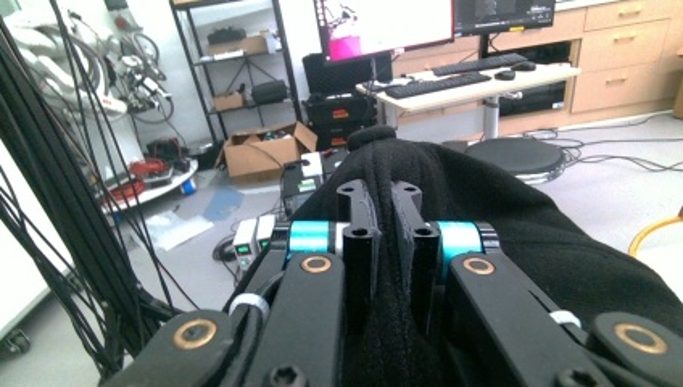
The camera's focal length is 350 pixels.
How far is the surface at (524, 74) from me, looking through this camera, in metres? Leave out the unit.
1.49
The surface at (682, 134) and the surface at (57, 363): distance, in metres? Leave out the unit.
3.54
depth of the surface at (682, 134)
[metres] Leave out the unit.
2.26
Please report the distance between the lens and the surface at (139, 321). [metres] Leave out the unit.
1.00
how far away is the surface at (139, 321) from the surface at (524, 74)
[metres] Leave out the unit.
1.70
